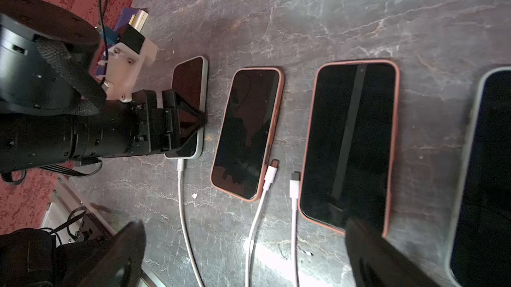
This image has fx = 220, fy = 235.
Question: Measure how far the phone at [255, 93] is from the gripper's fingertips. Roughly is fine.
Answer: About 19 centimeters from the phone at [255, 93].

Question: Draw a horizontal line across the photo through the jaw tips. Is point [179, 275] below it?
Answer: Yes.

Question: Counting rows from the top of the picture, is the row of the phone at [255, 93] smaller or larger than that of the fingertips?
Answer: The row number is smaller for the phone at [255, 93].

